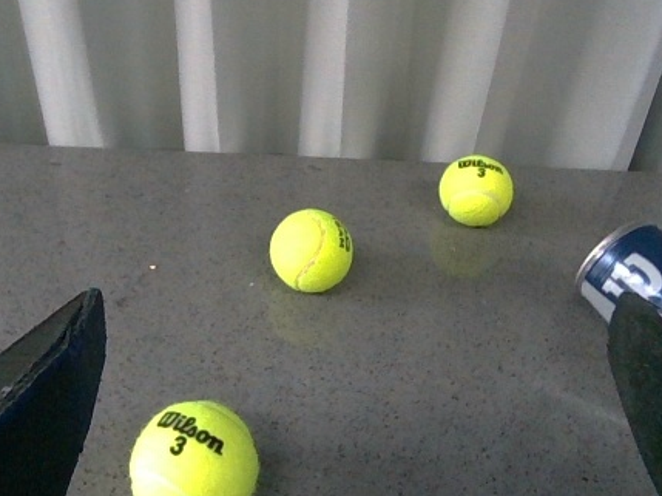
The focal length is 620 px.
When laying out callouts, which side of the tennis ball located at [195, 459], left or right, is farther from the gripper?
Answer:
Left
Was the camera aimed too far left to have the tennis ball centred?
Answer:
No
